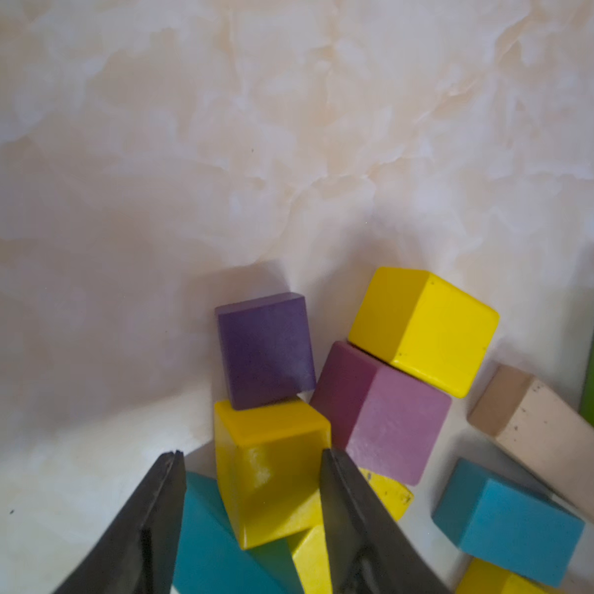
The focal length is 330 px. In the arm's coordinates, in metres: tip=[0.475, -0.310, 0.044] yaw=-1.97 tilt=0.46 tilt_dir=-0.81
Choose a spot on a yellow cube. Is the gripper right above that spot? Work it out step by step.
Yellow cube: at (270, 478)
Where the gripper would land: (248, 472)
Error right in the image ≈ 0.005 m
Error up in the image ≈ 0.000 m
Image right, in the arm's axes = (cos(yaw), sin(yaw)) = (cos(-1.97), sin(-1.97)) = (-0.389, -0.921)
Image up, in the arm's axes = (-sin(yaw), cos(yaw)) = (0.921, -0.389)
Move = error right * image right + error up * image up = 0.005 * (-0.389, -0.921) + 0.000 * (0.921, -0.389) = (-0.002, -0.005) m
New position = tip + move = (0.475, -0.310) + (-0.002, -0.005) = (0.473, -0.315) m
Distance to move = sqrt((-0.002)^2 + (-0.005)^2) = 0.005 m
Lined up (within 0.02 m)? 0.005 < 0.02, so yes
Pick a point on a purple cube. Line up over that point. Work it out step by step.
Purple cube: at (263, 355)
Where the gripper would land: (248, 472)
Error right in the image ≈ 0.008 m
Error up in the image ≈ 0.028 m
Image right, in the arm's axes = (cos(yaw), sin(yaw)) = (cos(-1.97), sin(-1.97)) = (-0.389, -0.921)
Image up, in the arm's axes = (-sin(yaw), cos(yaw)) = (0.921, -0.389)
Move = error right * image right + error up * image up = 0.008 * (-0.389, -0.921) + 0.028 * (0.921, -0.389) = (0.023, -0.018) m
New position = tip + move = (0.475, -0.310) + (0.023, -0.018) = (0.498, -0.328) m
Distance to move = sqrt(0.023^2 + (-0.018)^2) = 0.029 m
Lined up before the move (within 0.02 m)? 0.029 >= 0.02, so no
